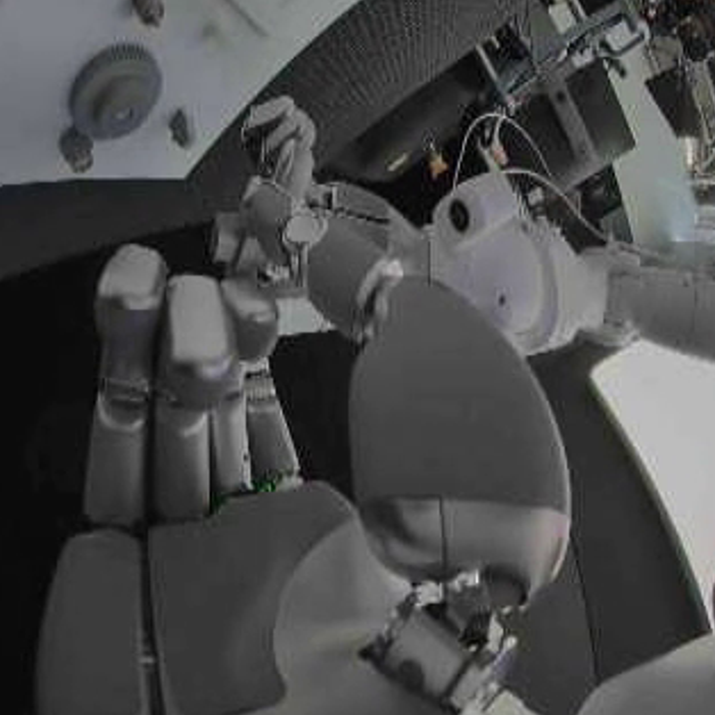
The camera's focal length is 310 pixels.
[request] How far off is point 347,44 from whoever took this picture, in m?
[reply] ~0.259 metres
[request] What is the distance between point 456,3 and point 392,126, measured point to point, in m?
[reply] ~0.960 metres
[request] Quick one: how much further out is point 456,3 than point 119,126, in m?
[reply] ~0.159 metres
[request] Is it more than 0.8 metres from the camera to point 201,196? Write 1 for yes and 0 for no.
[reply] 0
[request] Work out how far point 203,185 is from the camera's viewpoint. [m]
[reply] ~0.340 metres
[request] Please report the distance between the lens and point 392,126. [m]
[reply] ~1.152 metres
